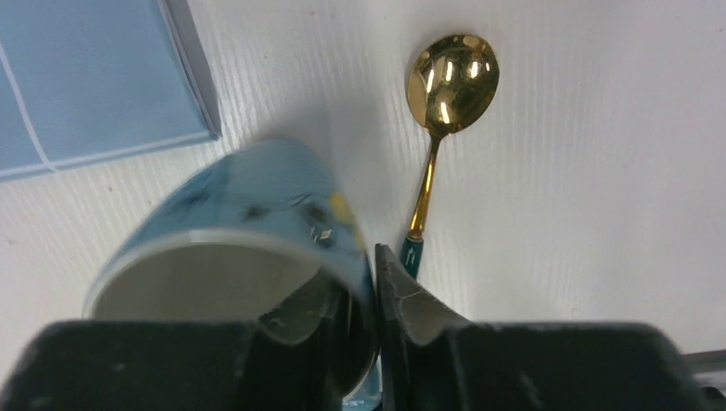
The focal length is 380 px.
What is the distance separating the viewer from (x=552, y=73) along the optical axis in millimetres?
179

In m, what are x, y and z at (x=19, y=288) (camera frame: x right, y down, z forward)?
(-0.203, 0.049, 0.225)

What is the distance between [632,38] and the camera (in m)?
0.173

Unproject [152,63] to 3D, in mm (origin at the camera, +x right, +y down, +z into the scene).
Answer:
(-94, -63, 170)

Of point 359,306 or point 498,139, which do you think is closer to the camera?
point 359,306

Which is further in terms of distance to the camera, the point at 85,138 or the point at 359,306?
the point at 85,138

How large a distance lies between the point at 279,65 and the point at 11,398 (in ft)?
0.546

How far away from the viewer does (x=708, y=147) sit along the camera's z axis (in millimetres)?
194

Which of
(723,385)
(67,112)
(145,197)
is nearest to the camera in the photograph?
(67,112)

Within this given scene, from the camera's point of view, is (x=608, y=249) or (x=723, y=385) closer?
(x=608, y=249)

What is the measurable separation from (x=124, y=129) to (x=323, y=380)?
0.170 metres

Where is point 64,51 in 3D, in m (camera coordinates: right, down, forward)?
(-0.133, -0.068, 0.170)

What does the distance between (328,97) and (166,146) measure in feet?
0.270

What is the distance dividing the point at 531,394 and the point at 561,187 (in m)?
0.197

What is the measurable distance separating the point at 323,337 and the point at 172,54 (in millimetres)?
155

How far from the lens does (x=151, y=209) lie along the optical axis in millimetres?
205

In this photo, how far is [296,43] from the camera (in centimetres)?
17.3

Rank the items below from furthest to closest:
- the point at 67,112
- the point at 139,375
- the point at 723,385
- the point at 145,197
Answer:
1. the point at 723,385
2. the point at 145,197
3. the point at 67,112
4. the point at 139,375

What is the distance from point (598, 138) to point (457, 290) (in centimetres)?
11.1

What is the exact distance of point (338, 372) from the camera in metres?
0.096

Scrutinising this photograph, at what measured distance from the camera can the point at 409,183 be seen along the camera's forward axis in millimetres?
200

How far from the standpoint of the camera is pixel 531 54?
176 millimetres

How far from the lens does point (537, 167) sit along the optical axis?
198mm
